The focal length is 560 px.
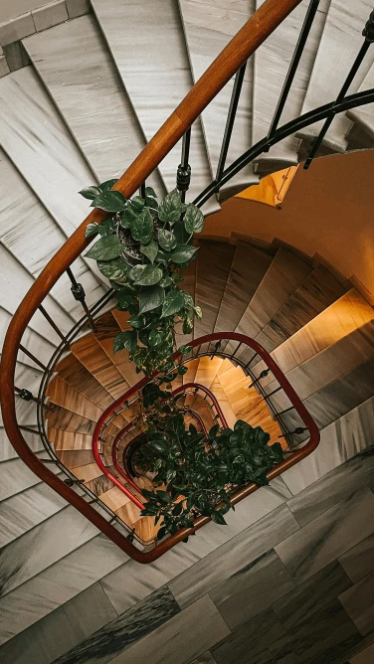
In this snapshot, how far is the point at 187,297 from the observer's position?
7.85 feet

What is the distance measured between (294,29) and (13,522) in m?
3.81

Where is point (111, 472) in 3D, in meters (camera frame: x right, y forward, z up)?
(-0.77, 5.65, -1.44)

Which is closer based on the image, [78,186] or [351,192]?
[78,186]

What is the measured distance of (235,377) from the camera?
6216 mm

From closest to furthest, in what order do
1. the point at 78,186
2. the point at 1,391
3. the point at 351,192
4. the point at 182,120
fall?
the point at 182,120 → the point at 1,391 → the point at 78,186 → the point at 351,192

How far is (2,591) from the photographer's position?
422 centimetres

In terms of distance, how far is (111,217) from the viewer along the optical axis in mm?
2381

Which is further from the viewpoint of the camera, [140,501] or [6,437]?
[140,501]

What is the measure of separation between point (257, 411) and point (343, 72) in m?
3.53

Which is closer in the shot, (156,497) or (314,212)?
(156,497)

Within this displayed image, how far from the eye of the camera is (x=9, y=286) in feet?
11.8

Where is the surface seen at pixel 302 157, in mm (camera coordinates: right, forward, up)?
(638, 3076, 960)

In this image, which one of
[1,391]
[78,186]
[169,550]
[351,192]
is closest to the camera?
[1,391]

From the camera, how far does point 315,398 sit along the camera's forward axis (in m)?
4.77

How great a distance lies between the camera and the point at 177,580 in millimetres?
4369

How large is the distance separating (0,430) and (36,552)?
3.64ft

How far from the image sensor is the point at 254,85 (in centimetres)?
316

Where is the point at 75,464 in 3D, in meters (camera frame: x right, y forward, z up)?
(-1.13, 5.58, -1.34)

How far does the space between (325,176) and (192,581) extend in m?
3.77

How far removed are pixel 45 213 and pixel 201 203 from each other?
1.13 m

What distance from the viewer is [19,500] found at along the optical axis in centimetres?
417

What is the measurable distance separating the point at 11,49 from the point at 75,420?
3373mm
